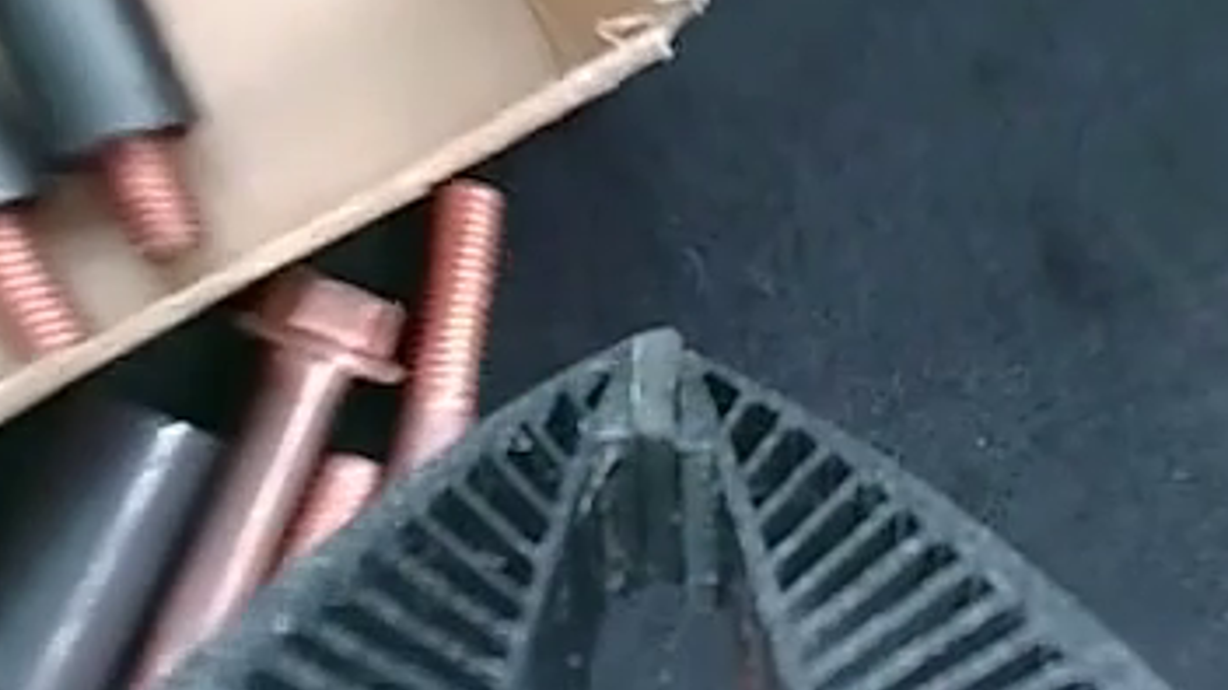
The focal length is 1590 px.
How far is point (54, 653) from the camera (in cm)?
15.4
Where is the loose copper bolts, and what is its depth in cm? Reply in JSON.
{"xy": [337, 387], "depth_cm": 17.0}
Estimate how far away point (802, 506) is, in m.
0.11
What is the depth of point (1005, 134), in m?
0.20
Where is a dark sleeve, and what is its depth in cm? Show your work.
Location: (75, 562)
Edges: (14, 529), (160, 597)
Span in the image = √((160 − 14)² + (597 − 529)²) = 161 px
Physical span ≈ 1.5 cm
Distance = focal length × physical span / span in the image = 1590 × 1.5 / 161 = 14.8 cm
